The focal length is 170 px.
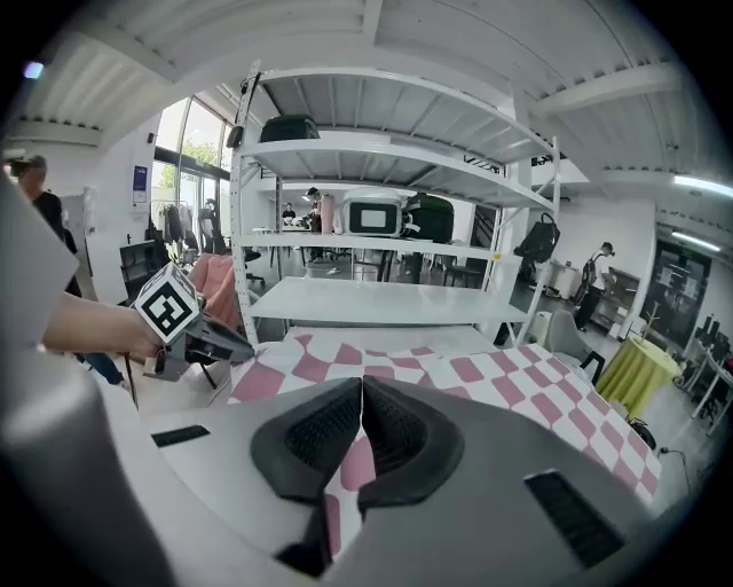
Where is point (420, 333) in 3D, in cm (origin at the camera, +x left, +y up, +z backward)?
(-53.9, -41.8, -158.7)

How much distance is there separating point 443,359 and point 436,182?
1.133 metres

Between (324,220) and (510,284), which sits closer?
(324,220)

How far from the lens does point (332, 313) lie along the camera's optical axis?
2.841 feet

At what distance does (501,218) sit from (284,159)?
1836 mm

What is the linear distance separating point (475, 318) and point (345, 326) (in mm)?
1116

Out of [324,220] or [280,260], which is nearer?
[324,220]

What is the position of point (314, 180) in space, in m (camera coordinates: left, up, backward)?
(0.368, 0.797, -1.120)

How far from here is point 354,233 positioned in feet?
2.698

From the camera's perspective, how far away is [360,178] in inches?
44.20

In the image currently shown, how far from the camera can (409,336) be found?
4.991 feet

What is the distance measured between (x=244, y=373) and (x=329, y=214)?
1.087 metres

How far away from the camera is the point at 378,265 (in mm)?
1884

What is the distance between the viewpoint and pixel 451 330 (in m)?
1.641

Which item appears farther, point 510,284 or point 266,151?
point 510,284

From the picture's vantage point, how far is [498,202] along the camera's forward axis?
1.132 m

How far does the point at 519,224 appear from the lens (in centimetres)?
122.7
